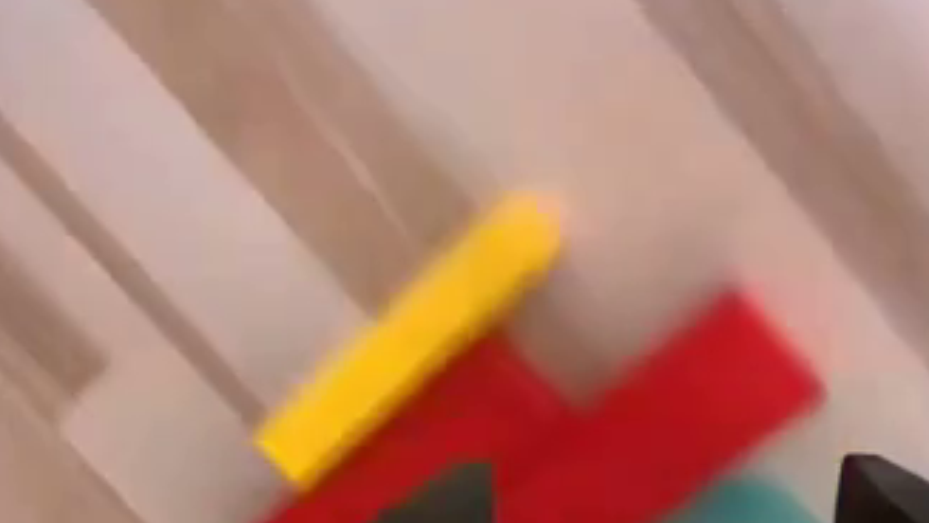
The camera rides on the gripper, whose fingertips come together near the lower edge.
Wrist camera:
1. How far is it, along the gripper's heading, from the fingertips to the yellow block at (410,339)?
1) 11 centimeters 2) 8 centimeters
2) 8 centimeters
2. fingertips—the red block at (561,481) distance?
1) 9 centimeters 2) 19 centimeters
1) 9 centimeters
3. what's the side-to-side gap from the fingers to the yellow block at (410,339)
1) 4 centimeters left 2) 4 centimeters right
1) 4 centimeters left
